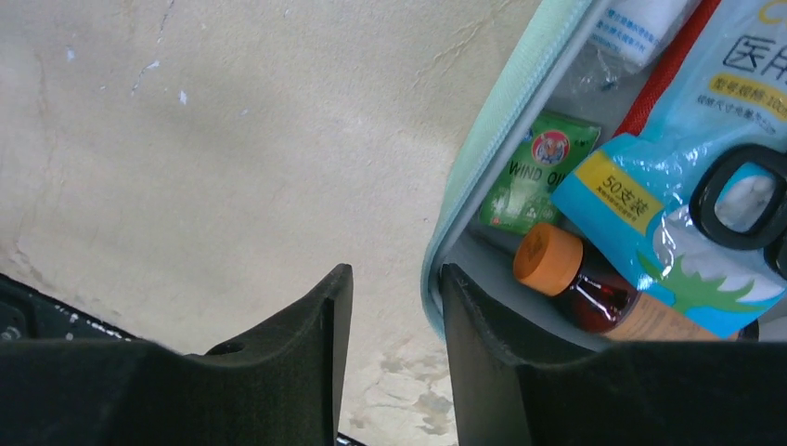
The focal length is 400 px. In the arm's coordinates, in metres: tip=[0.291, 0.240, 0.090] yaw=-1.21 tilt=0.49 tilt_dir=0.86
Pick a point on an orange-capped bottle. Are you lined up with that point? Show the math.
Orange-capped bottle: pixel (561, 267)
Going straight down, the gripper lands at: (434, 193)
Error right in the picture ≈ 0.063 m
Error up in the picture ≈ -0.007 m
Picture right, in the arm's axes = (cos(yaw), sin(yaw)) = (cos(-1.21), sin(-1.21)) = (0.353, -0.936)
Picture up, in the arm's axes = (-sin(yaw), cos(yaw)) = (0.936, 0.353)
Move = error right * picture right + error up * picture up = 0.063 * (0.353, -0.936) + (-0.007) * (0.936, 0.353) = (0.016, -0.061) m
Target = tip + move = (0.291, 0.240) + (0.016, -0.061) = (0.307, 0.179) m
Distance to move = sqrt(0.016^2 + (-0.061)^2) = 0.063 m
Lined up (within 0.02 m)? 0.063 >= 0.02, so no
